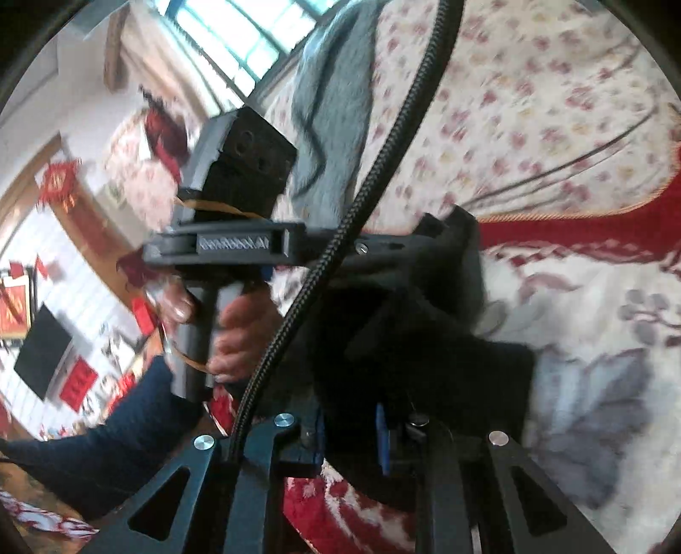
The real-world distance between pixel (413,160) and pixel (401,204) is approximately 10 centimetres.
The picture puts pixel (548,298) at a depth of 20 centimetres.
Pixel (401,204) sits 50 centimetres from the camera.
